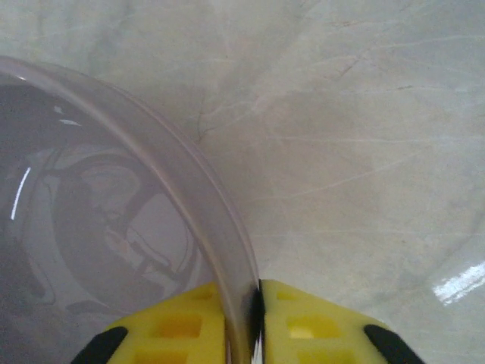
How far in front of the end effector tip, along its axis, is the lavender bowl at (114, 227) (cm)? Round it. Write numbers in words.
Five centimetres.

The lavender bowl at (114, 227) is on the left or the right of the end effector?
Left.

